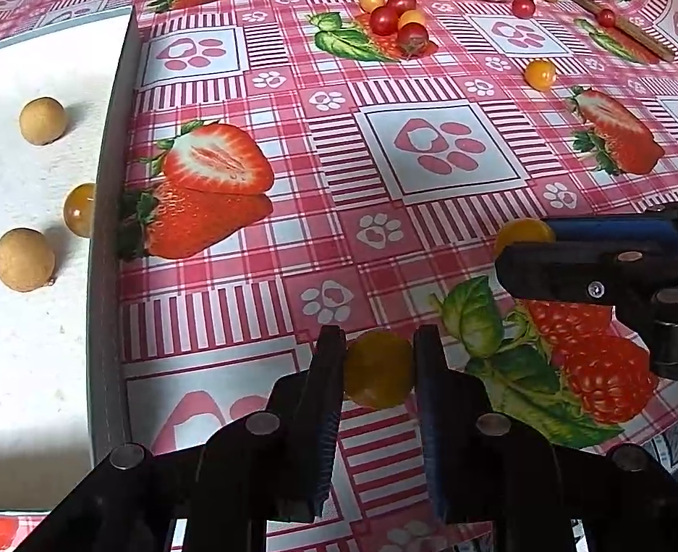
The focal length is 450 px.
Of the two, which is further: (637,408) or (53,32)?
(53,32)

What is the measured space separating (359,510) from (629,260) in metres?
0.106

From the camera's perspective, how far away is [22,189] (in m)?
0.185

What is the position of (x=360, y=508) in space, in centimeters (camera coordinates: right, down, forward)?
(0.5, 7.3, 12.6)

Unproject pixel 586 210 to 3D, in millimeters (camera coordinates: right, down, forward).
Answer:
(125, -31, 199)

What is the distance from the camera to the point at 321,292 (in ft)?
0.558

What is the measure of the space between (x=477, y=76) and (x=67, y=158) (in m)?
0.251

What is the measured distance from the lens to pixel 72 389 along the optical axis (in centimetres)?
13.8

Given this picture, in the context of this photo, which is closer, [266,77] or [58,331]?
[58,331]

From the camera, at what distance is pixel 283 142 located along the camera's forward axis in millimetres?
215

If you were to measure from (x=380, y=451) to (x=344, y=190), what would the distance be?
0.114 meters

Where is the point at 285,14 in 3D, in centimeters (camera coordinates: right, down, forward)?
(-4.5, -19.5, 29.4)

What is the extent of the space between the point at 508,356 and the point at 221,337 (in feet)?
0.346

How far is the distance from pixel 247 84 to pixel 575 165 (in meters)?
0.196

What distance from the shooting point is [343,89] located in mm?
241

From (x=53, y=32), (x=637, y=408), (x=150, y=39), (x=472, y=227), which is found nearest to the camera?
(x=637, y=408)

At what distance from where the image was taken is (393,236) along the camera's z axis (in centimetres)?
18.6

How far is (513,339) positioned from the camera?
0.529 ft

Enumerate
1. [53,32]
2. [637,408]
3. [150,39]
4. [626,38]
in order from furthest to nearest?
[626,38], [150,39], [53,32], [637,408]

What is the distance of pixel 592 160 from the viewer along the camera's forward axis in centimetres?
22.1

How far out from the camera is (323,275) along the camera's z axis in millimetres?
174

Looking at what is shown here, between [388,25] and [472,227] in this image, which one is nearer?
[472,227]

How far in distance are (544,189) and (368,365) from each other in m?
0.148
